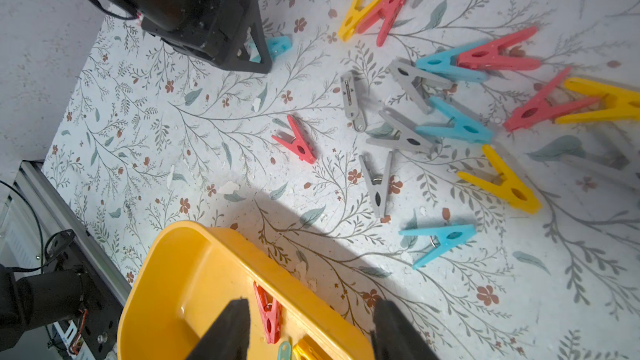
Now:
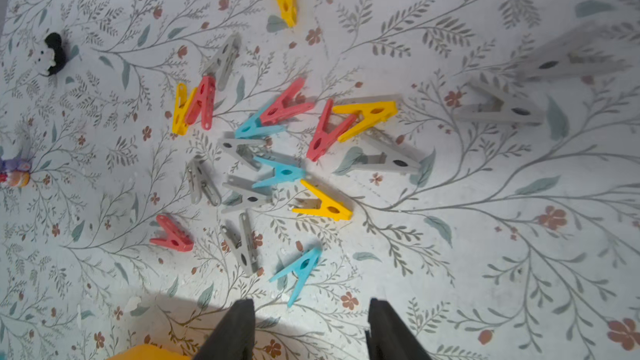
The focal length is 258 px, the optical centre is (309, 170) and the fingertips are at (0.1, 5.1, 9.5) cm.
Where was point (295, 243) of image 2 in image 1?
[441, 209]
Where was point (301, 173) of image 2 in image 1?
[489, 137]
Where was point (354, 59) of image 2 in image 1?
[622, 30]
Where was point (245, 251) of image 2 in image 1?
[382, 191]
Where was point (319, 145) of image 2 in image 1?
[530, 115]
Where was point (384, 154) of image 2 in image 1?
[623, 159]
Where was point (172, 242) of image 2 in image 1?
[298, 148]
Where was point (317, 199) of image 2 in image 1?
[494, 174]
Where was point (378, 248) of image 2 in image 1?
[552, 259]
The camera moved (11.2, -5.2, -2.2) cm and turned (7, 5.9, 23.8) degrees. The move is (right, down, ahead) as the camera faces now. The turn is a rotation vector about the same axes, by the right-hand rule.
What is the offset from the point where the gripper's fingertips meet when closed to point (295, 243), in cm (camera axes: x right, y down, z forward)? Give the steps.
Match in image 1: (441, 209)
Lens distortion: small
Without the rotation = (441, 209) rotated by (-7, -5.9, -23.8) degrees = (422, 188)
Parallax in x = 422 - 295 = 127 px
Pixels from centre = 422 - 309 = 113 px
Depth = (focal length * move right - pixels from centre * move ahead) / parallax = (258 * 11.2 - 113 * (-2.2)) / 127 = (2889.6 - (-248.6)) / 127 = 3138.2 / 127 = 24.7 cm
Right of the camera ≈ -1.4 cm
Down from the camera ≈ 6.6 cm
From the fingertips = (right, down, depth) - fingertips = (-1.4, 6.6, 24.7) - (0.1, 5.1, 9.5) = (-1.5, 1.5, 15.2) cm
Between the fingers? no
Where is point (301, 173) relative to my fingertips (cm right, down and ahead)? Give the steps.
Match in image 1: (489, 137)
Lens distortion: small
Without the rotation = (489, 137) rotated by (-7, -5.9, -23.8) degrees = (430, 110)
Parallax in x = 430 - 301 = 129 px
Pixels from centre = 430 - 309 = 121 px
Depth = (focal length * move right - pixels from centre * move ahead) / parallax = (258 * 11.2 - 121 * (-2.2)) / 129 = (2889.6 - (-266.2)) / 129 = 3155.8 / 129 = 24.5 cm
Right of the camera = (x - centre x) * depth / focal length = (301 - 309) * 24.5 / 258 = -0.8 cm
Down from the camera = (y - centre y) * depth / focal length = (173 - 170) * 24.5 / 258 = 0.3 cm
From the fingertips = (right, down, depth) - fingertips = (-0.8, 0.3, 24.5) - (0.1, 5.1, 9.5) = (-0.9, -4.8, 15.0) cm
Between the fingers? no
